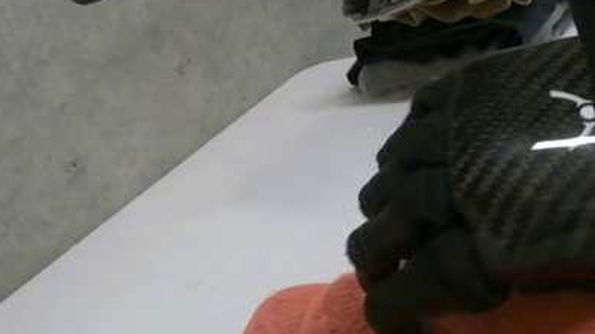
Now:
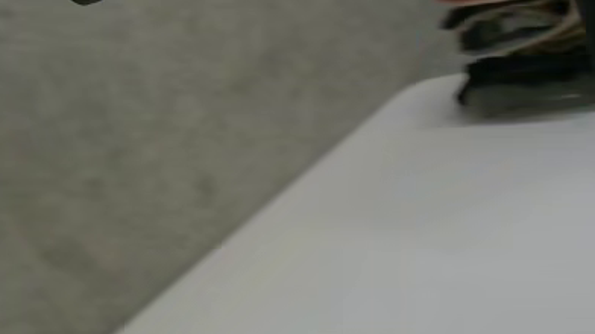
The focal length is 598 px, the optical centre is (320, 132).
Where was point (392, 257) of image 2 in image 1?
[270, 236]
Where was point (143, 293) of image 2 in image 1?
[0, 285]
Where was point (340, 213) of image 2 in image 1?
[223, 193]
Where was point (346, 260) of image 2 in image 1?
[223, 241]
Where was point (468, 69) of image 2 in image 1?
[358, 45]
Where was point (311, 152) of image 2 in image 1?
[199, 133]
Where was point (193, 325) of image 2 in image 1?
[52, 317]
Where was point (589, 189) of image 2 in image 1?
hidden
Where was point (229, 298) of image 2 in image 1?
[95, 286]
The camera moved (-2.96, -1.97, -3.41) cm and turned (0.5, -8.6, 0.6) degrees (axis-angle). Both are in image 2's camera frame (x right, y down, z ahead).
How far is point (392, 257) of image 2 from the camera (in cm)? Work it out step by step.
In image 1: (270, 236)
Lens distortion: small
Corrected for the turn = (270, 236) rotated by (-0.5, 8.6, -0.6) degrees = (361, 241)
Shift in x = 361 - 392 = -31 px
Pixels from centre = 361 - 320 = 41 px
Depth = (focal length × move right - pixels from centre × move ahead) / shift = (598 × (-2.96) - 41 × (-3.41)) / (-31) = (-1770.08 - (-139.81)) / (-31) = -1630.27 / (-31) = 52.6 cm
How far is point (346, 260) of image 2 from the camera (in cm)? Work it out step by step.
In image 1: (223, 241)
Lens distortion: small
Corrected for the turn = (223, 241) rotated by (-0.5, 8.6, -0.6) degrees = (315, 246)
Shift in x = 315 - 346 = -31 px
Pixels from centre = 315 - 320 = -5 px
Depth = (focal length × move right - pixels from centre × move ahead) / shift = (598 × (-2.96) - (-5) × (-3.41)) / (-31) = (-1770.08 - 17.05) / (-31) = -1787.13 / (-31) = 57.6 cm
